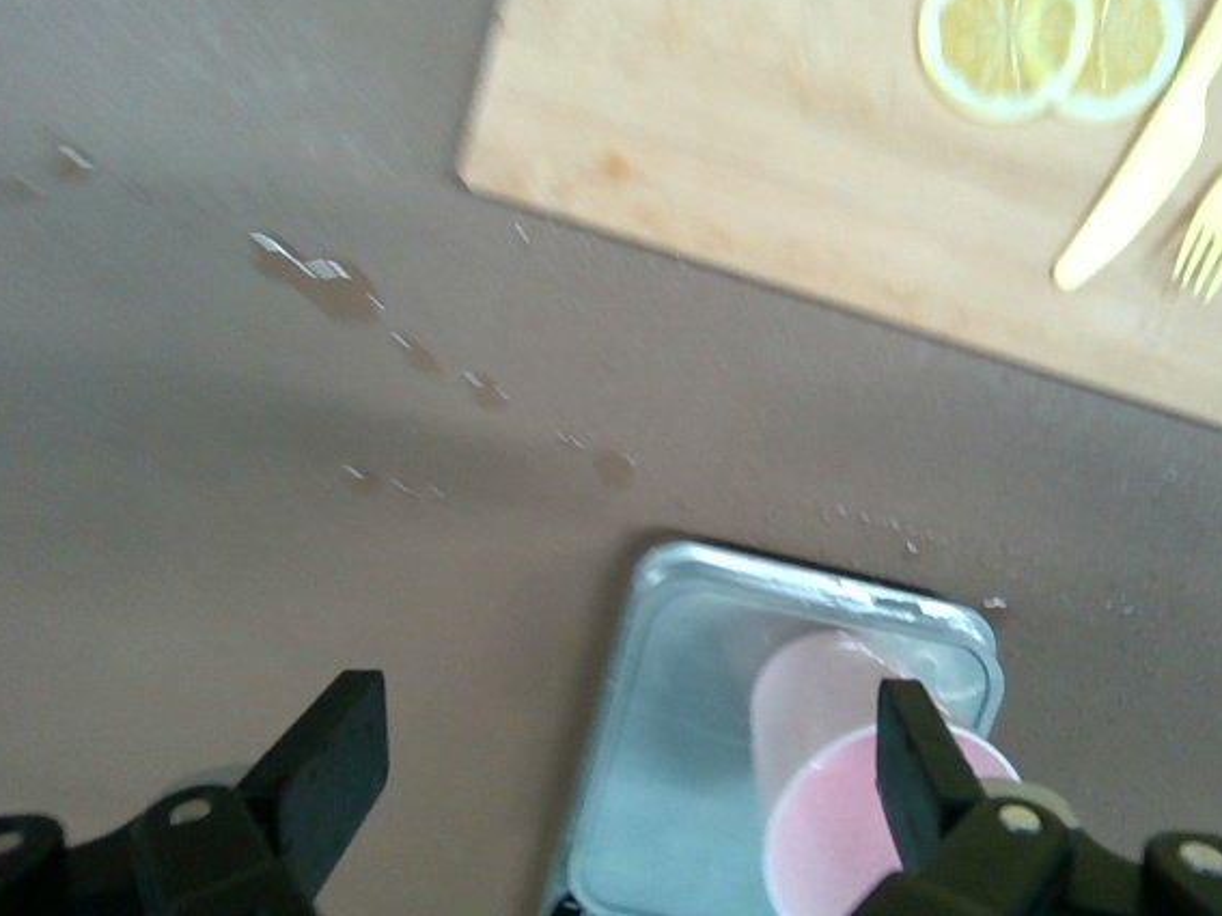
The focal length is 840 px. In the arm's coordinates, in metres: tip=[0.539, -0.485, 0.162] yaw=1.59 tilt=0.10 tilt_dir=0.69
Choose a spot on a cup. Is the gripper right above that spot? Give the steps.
Cup: at (830, 850)
Going straight down, the gripper lands at: (632, 496)
Error right in the image ≈ 0.049 m
Error up in the image ≈ -0.059 m
Image right, in the arm's axes = (cos(yaw), sin(yaw)) = (cos(1.59), sin(1.59)) = (-0.019, 1.000)
Image up, in the arm's axes = (-sin(yaw), cos(yaw)) = (-1.000, -0.019)
Move = error right * image right + error up * image up = 0.049 * (-0.019, 1.000) + (-0.059) * (-1.000, -0.019) = (0.058, 0.050) m
Goal = tip + move = (0.539, -0.485) + (0.058, 0.050) = (0.597, -0.435) m
Length of the move = sqrt(0.058^2 + 0.050^2) = 0.077 m
Lined up (within 0.02 m)? 0.077 >= 0.02, so no
